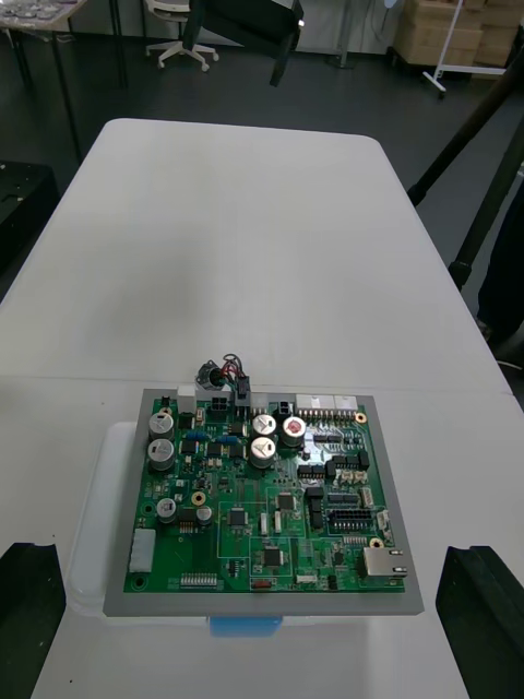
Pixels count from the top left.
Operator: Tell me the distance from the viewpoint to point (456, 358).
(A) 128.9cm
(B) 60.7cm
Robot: (B)
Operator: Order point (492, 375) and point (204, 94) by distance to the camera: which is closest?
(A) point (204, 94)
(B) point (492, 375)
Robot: (B)
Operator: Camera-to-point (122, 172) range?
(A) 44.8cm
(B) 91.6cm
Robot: (B)
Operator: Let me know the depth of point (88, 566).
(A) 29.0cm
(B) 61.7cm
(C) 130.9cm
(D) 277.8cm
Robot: (A)
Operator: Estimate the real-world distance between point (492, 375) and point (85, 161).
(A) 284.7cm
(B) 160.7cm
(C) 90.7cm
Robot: (C)
